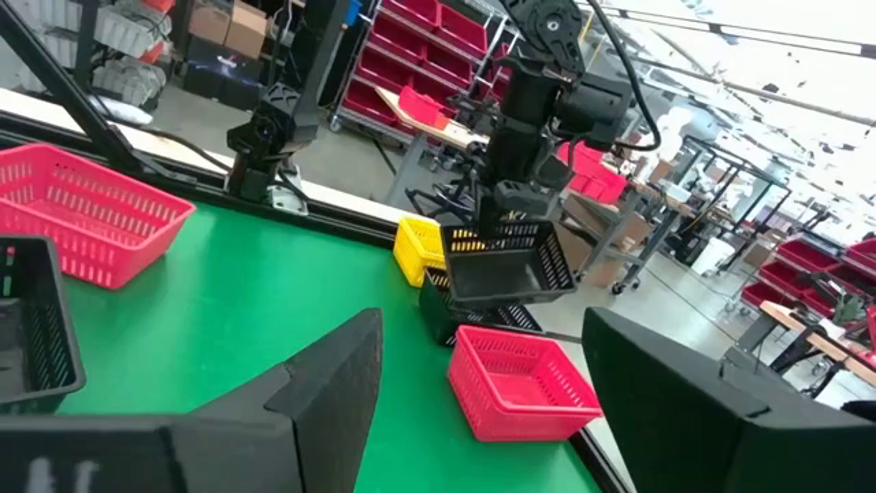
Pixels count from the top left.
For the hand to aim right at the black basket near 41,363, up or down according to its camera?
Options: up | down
down
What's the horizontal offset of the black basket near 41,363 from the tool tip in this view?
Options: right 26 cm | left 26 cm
left 26 cm
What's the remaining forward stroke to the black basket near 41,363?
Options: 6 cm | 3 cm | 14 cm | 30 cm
14 cm
